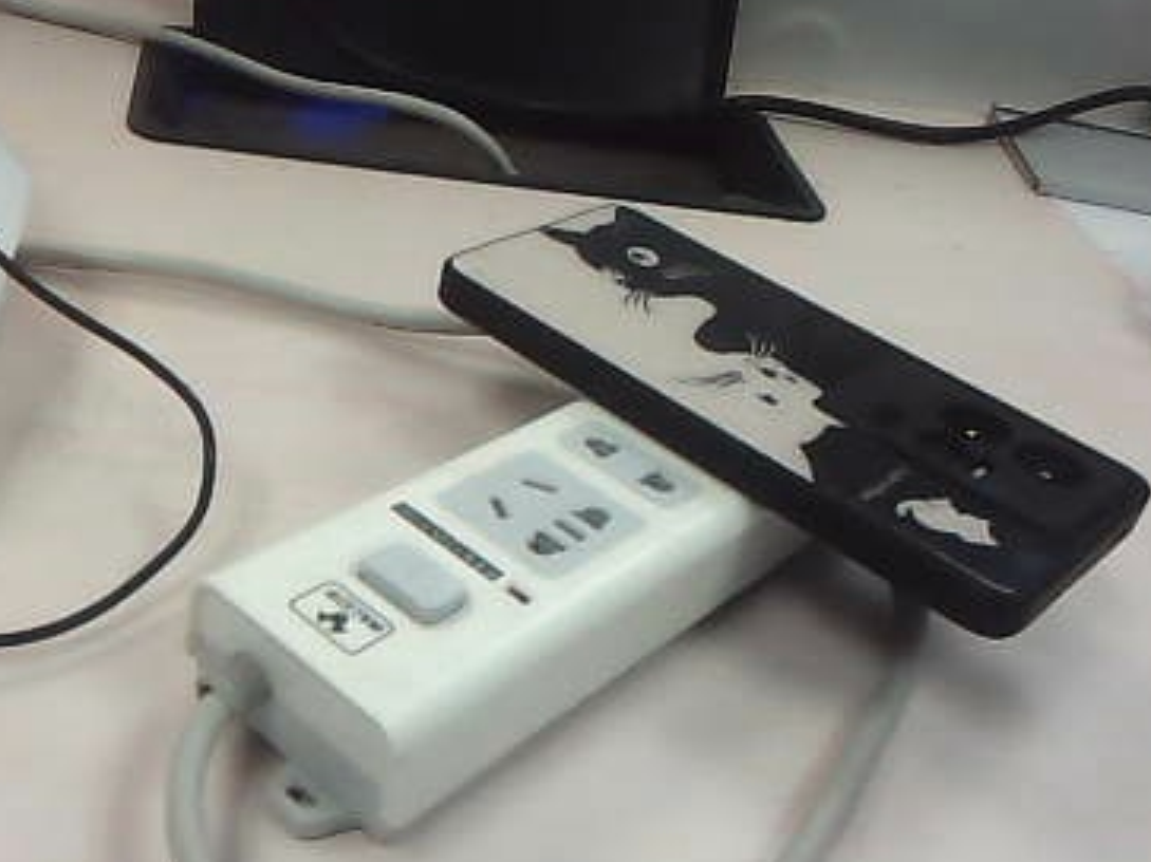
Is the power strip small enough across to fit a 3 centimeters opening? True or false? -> False
